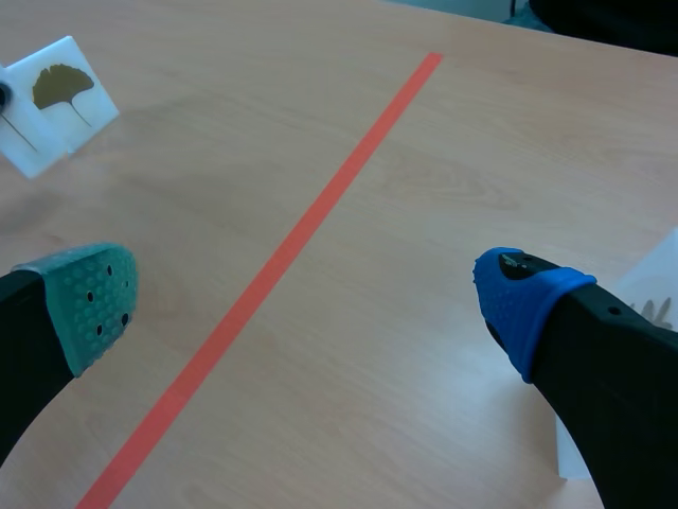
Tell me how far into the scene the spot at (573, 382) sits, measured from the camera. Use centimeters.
8.0 centimeters or so.
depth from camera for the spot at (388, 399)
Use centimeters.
30.4 centimeters or so.
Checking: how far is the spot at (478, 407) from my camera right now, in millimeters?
Somewhere near 296 millimeters.
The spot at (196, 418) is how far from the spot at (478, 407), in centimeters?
That's roughly 20.7 centimeters.
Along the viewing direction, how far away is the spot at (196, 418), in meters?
Roughly 0.305 meters from the viewpoint.
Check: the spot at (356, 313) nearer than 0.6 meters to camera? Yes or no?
Yes
